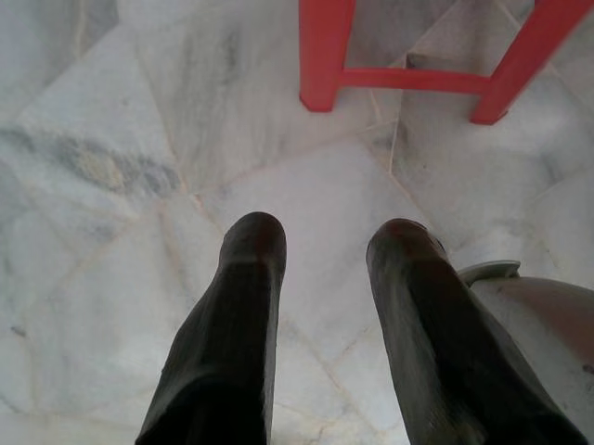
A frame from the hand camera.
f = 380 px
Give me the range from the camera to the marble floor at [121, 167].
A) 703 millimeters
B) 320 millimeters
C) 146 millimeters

A

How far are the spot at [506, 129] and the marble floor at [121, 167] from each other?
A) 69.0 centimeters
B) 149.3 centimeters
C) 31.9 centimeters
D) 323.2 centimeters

A

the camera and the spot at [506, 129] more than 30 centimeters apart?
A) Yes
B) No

A

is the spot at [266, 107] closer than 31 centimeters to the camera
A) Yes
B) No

B

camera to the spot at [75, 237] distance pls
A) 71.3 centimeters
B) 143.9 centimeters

A

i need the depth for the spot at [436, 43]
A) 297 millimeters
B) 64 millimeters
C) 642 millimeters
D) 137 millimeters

C

